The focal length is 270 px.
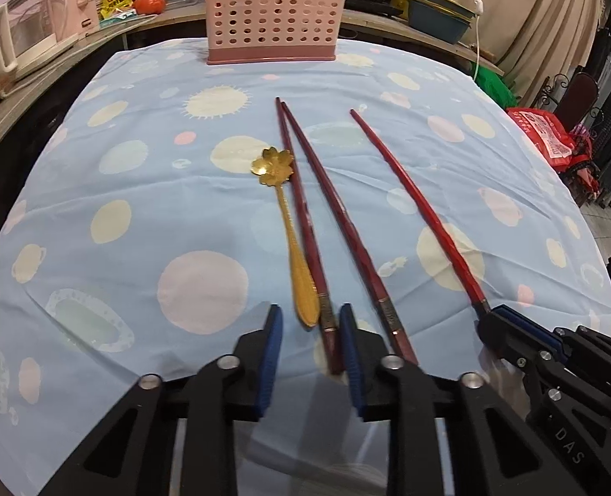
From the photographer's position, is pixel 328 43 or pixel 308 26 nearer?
pixel 308 26

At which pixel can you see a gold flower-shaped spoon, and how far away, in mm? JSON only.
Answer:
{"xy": [272, 166], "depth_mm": 173}

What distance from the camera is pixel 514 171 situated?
0.23m

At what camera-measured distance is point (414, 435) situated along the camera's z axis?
0.155ft

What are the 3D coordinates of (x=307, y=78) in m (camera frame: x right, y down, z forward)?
(0.002, -0.198, 0.268)

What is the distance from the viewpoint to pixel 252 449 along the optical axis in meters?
0.09

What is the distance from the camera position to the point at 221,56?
282mm

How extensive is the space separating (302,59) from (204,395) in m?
0.39

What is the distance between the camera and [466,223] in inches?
6.79

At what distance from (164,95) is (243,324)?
0.26 meters

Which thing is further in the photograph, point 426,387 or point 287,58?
point 287,58

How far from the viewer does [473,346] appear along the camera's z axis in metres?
0.12

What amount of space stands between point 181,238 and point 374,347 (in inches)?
4.67

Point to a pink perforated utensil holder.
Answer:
(272, 11)

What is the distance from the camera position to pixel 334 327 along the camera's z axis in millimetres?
126

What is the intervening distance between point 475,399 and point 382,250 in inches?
4.17

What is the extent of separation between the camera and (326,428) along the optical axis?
0.332ft

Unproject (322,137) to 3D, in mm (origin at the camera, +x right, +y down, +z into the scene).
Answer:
(13, -90, 205)

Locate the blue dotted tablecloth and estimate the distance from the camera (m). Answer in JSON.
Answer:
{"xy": [134, 220], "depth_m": 0.147}

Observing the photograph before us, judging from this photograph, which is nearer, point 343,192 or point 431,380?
point 431,380
